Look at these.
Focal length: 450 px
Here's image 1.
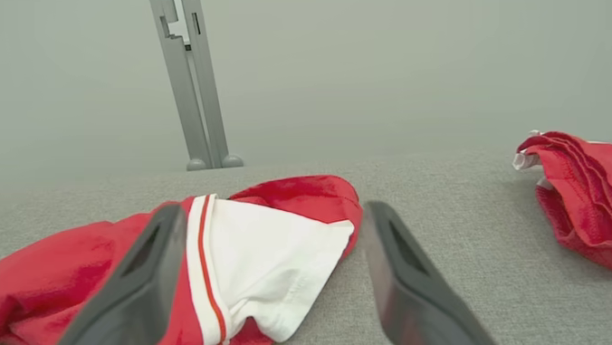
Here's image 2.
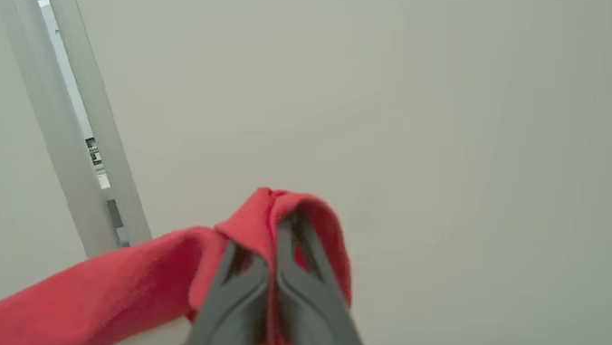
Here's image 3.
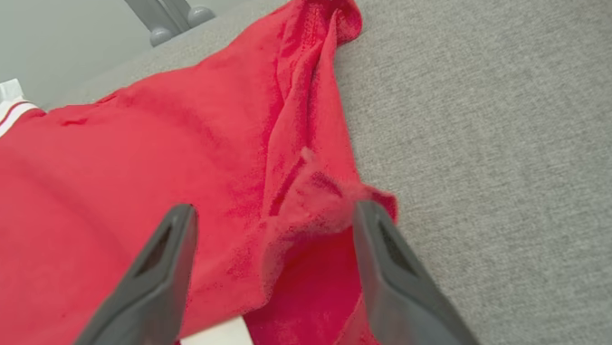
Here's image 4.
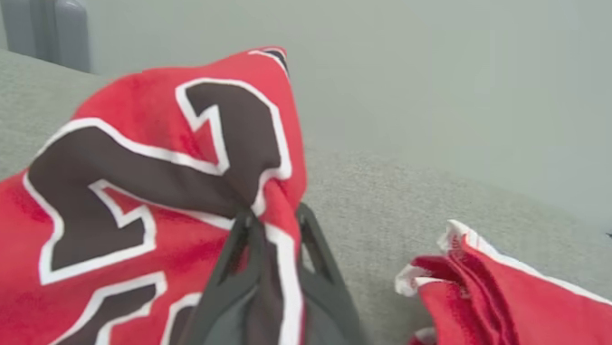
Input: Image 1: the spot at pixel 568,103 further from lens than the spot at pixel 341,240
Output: yes
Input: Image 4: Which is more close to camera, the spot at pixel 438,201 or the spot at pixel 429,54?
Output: the spot at pixel 438,201
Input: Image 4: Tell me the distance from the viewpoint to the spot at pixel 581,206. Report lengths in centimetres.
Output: 76.3 centimeters
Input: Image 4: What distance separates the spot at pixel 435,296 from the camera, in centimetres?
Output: 17.7 centimeters
